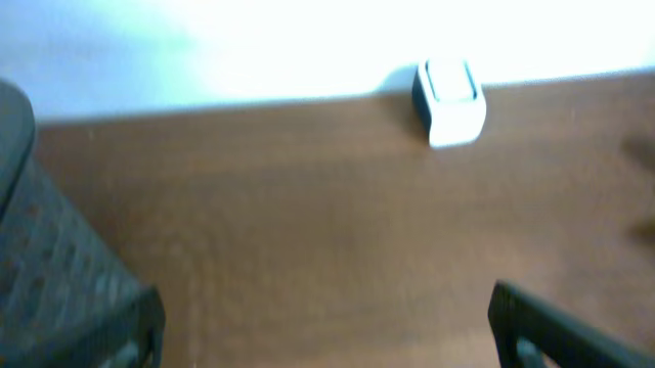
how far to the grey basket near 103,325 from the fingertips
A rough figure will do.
About 5 centimetres

